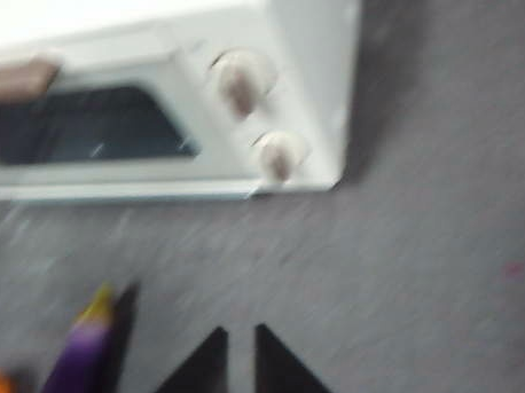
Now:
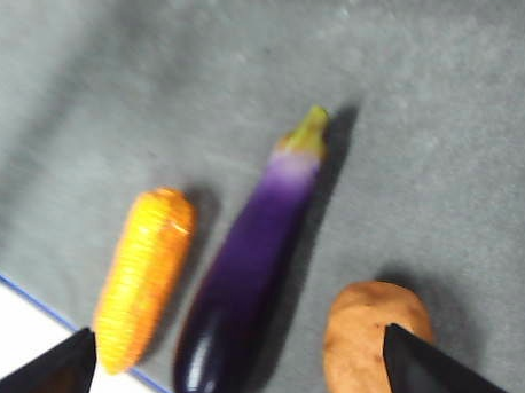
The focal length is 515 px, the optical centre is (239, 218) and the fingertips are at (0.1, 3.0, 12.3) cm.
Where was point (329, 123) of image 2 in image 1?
[116, 297]
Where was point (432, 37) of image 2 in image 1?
[179, 233]
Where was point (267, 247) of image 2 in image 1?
out of view
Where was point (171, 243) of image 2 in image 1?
out of view
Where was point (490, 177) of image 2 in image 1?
[227, 315]
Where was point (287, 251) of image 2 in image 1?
out of view
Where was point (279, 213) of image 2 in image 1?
[80, 371]
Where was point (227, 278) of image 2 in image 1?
out of view
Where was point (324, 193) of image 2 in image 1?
[121, 350]
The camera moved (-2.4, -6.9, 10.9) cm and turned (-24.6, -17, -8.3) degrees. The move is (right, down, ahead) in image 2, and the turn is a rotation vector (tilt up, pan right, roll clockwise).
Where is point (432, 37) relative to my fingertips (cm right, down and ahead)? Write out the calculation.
Same point in image 1: (179, 233)
Lens distortion: small
Without the rotation = (179, 233) rotated by (24.6, 17, 8.3) degrees = (352, 0)
Shift in x = 352 - 432 = -80 px
Pixels from centre = 352 - 239 = 113 px
Depth = (focal length * move right - pixels from centre * move ahead) / shift = (515 * (-2.4) - 113 * 10.9) / (-80) = (-1236 - 1231.7) / (-80) = -2467.7 / (-80) = 30.8 cm
Right of the camera = (x - centre x) * depth / focal length = (432 - 239) * 30.8 / 515 = 11.5 cm
Down from the camera = (y - centre y) * depth / focal length = (37 - 218) * 30.8 / 515 = -10.8 cm
Offset = (right, down, depth) - fingertips = (11.5, -10.8, 30.8) - (0.1, 3.0, 12.3) = (11.4, -13.8, 18.5) cm
If I closed now, would that point be between the fingertips? no
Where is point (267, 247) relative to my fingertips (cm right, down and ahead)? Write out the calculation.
Same point in image 1: out of view, so can't triangulate
Estimated depth ~ 30.9 cm
Right of the camera = (x - centre x) * depth / focal length = (267 - 239) * 30.9 / 515 = 1.7 cm
Down from the camera = (y - centre y) * depth / focal length = (247 - 218) * 30.9 / 515 = 1.7 cm
Offset = (right, down, depth) - fingertips = (1.7, 1.7, 30.9) - (0.1, 3.0, 12.3) = (1.6, -1.3, 18.6) cm
If I closed now, would that point be between the fingertips? no
